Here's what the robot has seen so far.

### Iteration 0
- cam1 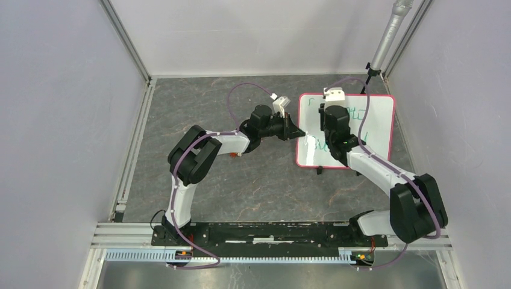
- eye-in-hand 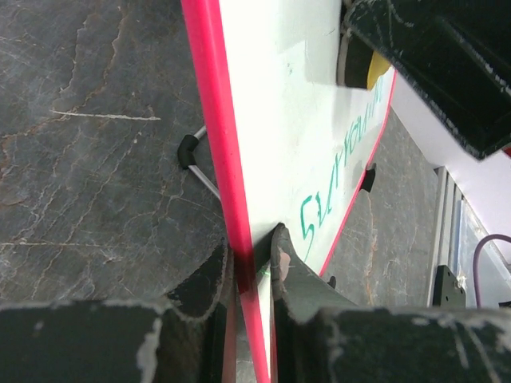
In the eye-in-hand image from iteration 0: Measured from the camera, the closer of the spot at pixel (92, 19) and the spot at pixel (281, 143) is the spot at pixel (281, 143).

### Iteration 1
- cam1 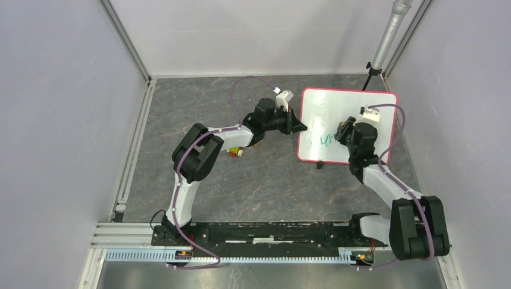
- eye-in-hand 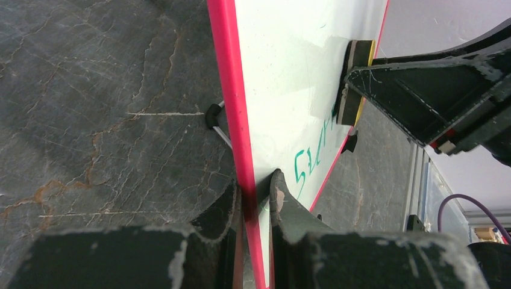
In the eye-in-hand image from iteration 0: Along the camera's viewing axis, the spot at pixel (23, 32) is 201 millimetres out.
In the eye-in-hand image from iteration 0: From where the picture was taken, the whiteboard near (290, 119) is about 122 millimetres away.
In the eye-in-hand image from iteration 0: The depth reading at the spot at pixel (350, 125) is 207 millimetres.
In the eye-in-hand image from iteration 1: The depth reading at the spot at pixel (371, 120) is 481 millimetres.
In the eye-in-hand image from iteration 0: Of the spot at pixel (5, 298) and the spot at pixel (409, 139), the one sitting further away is the spot at pixel (409, 139).
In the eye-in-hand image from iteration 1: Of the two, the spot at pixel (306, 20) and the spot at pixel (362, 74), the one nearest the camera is the spot at pixel (306, 20).
